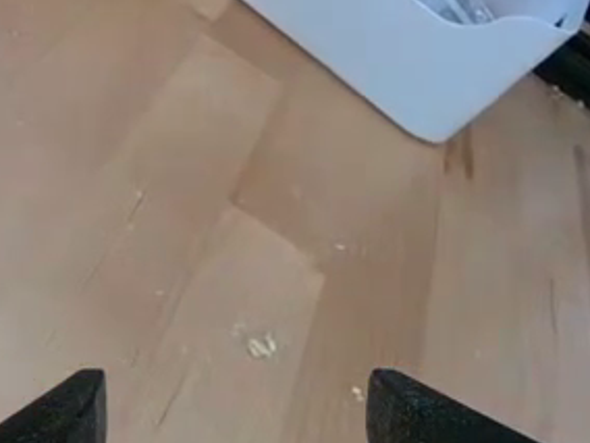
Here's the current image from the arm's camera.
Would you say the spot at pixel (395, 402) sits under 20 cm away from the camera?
Yes

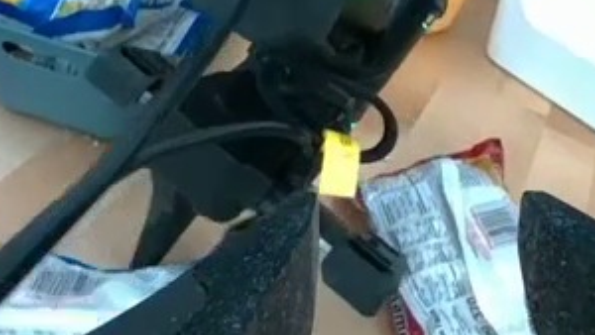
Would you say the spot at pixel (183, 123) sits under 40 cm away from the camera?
Yes

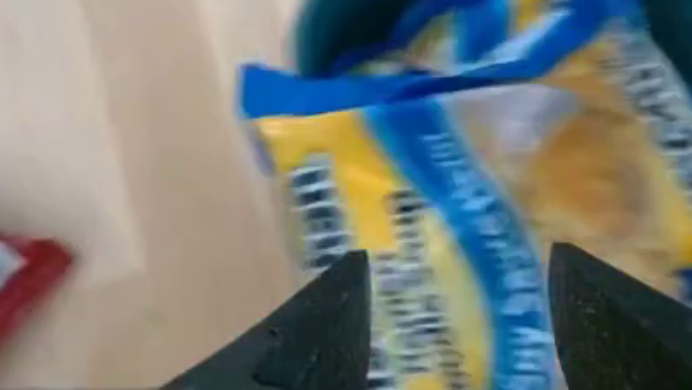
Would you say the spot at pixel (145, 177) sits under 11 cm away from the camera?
No

